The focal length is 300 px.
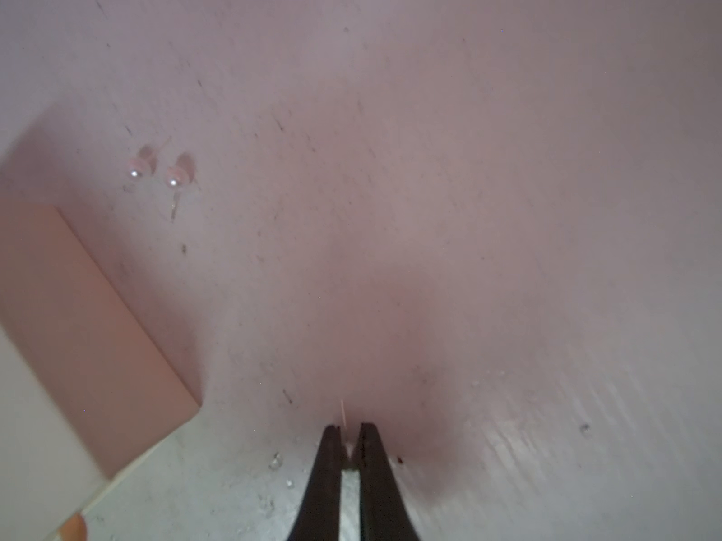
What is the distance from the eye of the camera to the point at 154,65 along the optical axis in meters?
0.102

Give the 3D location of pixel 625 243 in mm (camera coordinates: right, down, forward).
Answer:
(75, -7, 90)

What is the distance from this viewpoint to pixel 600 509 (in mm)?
92

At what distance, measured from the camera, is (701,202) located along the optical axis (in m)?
0.087

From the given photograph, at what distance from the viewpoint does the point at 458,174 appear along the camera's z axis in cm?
9.4

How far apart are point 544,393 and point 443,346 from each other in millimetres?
32

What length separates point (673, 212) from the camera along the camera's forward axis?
0.088m

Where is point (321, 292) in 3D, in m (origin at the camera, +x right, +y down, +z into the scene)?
(-0.013, 0.007, 0.099)

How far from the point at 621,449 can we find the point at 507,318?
1.83 inches

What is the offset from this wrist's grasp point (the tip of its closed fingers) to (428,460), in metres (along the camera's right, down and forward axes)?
(0.025, 0.006, 0.003)

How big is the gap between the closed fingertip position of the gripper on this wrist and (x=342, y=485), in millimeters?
17

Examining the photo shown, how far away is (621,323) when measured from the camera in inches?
3.55

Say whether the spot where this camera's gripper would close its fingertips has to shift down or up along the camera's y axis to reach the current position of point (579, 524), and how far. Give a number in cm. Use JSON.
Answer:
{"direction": "down", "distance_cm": 2.0}

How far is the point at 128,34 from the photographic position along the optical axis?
0.103 m

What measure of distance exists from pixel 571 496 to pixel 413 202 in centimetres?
9.5

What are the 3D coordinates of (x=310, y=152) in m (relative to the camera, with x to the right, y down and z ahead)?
(-0.017, -0.036, 0.098)

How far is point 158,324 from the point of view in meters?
0.106

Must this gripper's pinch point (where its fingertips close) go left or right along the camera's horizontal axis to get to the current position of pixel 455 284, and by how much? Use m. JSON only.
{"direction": "right", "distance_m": 0.033}

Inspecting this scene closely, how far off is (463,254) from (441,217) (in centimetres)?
1.3

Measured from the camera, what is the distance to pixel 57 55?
0.348ft

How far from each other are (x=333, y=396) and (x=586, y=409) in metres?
0.076

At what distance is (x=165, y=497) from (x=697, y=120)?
20.1 cm
